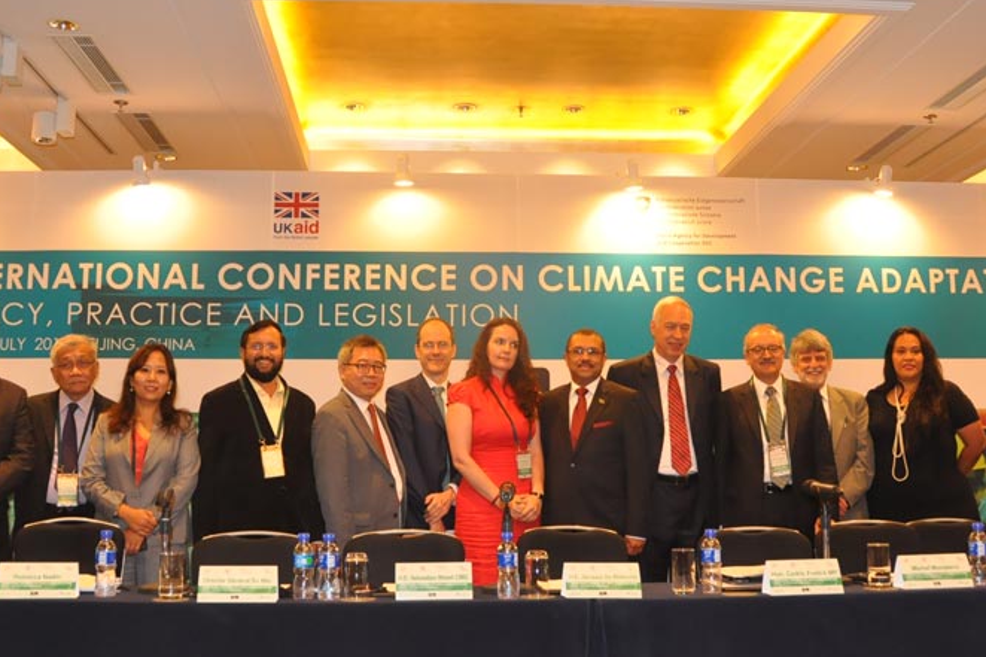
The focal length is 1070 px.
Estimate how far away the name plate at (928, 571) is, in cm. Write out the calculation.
Endpoints: (893, 573), (972, 570)
Physical size ≈ 20.8 cm
Apparent size = √((972 − 893)² + (573 − 570)²) = 79 px
Depth = focal length × physical size / apparent size = 1070 × 20.8 / 79 = 281.7 cm
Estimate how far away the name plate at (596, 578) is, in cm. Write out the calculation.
Endpoints: (561, 579), (640, 581)
Physical size ≈ 20.0 cm
Apparent size = √((640 − 561)² + (581 − 579)²) = 79 px
Depth = focal length × physical size / apparent size = 1070 × 20.0 / 79 = 270.9 cm
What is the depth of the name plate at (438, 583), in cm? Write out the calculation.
Endpoints: (394, 582), (472, 581)
Physical size ≈ 19.6 cm
Apparent size = √((472 − 394)² + (582 − 581)²) = 78 px
Depth = focal length × physical size / apparent size = 1070 × 19.6 / 78 = 268.9 cm
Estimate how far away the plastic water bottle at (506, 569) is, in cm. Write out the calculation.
Endpoints: (508, 531), (507, 599)
Physical size ≈ 17.5 cm
Apparent size = √((508 − 507)² + (599 − 531)²) = 68 px
Depth = focal length × physical size / apparent size = 1070 × 17.5 / 68 = 275.4 cm
